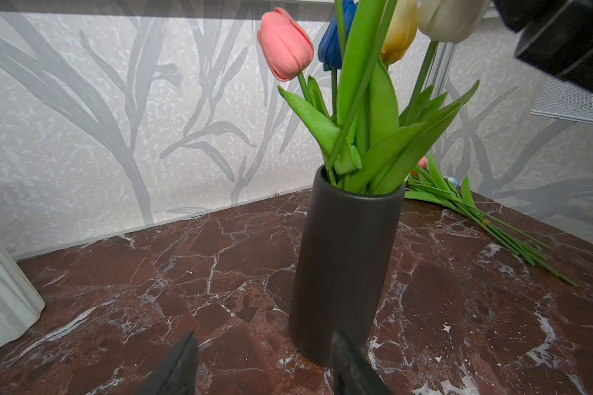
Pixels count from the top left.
[request] Cropping slivers off the image's lower edge, which object is lost sooner, the blue tulip at (329, 47) or the black vase?
1: the blue tulip 2: the black vase
[reply] 2: the black vase
[request] Would tapping the yellow tulip at (401, 34) from the left move it closer to the middle of the image?
1: no 2: yes
[reply] 1: no
[request] Suppose the pink tulip at (284, 40) gets packed so it sits right over the yellow tulip at (401, 34). In the photo, does the pink tulip at (284, 40) move left or right?
1: right 2: left
[reply] 1: right
[request] To line up the gripper with the blue tulip at (329, 47), which way, right or left, should the blue tulip at (329, 47) be moved in the camera's view?
1: left 2: right
[reply] 1: left
[request] Turn the image a quarter turn anticlockwise: which of the black vase or the yellow tulip at (401, 34) is then nearer the left-hand edge?
1: the black vase 2: the yellow tulip
[reply] 2: the yellow tulip
